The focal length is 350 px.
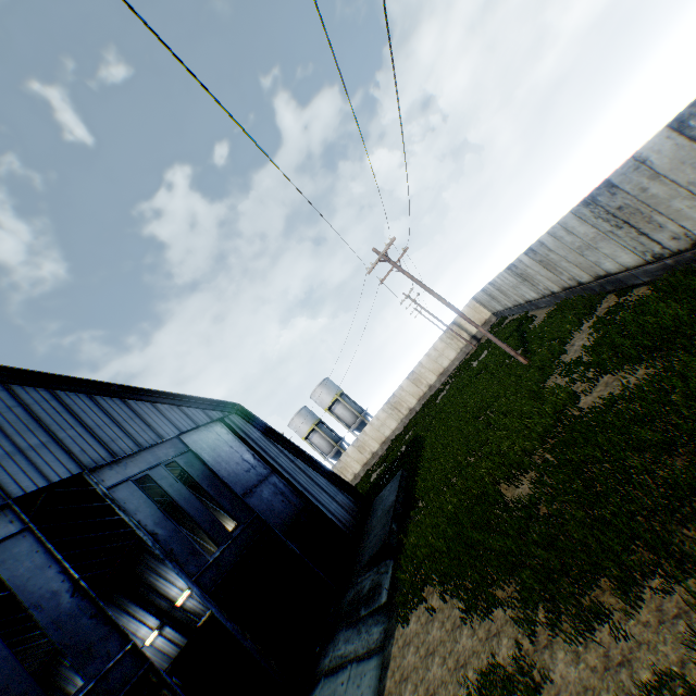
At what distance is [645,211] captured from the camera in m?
9.24

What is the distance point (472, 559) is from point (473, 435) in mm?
7143

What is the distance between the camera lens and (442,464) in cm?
1742

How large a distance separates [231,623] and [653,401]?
44.6 feet

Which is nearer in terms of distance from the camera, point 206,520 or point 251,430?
point 206,520

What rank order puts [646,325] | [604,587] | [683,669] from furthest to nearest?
[646,325], [604,587], [683,669]

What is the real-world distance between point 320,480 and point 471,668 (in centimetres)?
1598

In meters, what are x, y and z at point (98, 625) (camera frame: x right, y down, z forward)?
(-6.63, 7.38, 9.24)

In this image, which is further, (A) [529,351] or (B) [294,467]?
(B) [294,467]

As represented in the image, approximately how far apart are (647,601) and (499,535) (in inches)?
165

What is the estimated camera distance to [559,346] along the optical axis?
48.8 ft

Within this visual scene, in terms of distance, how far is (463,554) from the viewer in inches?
393

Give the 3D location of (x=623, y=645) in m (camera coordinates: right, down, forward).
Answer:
(3.86, 4.16, 4.87)

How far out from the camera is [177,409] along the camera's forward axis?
19.0m

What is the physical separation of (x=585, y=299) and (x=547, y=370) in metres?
4.36

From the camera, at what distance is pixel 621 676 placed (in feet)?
15.2

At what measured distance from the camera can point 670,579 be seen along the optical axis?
4.78 meters

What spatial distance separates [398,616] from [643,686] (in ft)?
25.6

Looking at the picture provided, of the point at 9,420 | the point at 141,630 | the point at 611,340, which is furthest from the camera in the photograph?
the point at 141,630

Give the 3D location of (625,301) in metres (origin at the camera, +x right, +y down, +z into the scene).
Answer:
(10.02, -1.67, 12.55)

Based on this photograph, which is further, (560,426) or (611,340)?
(611,340)

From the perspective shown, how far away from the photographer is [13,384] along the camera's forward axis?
13789 mm

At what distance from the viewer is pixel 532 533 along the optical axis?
750 centimetres
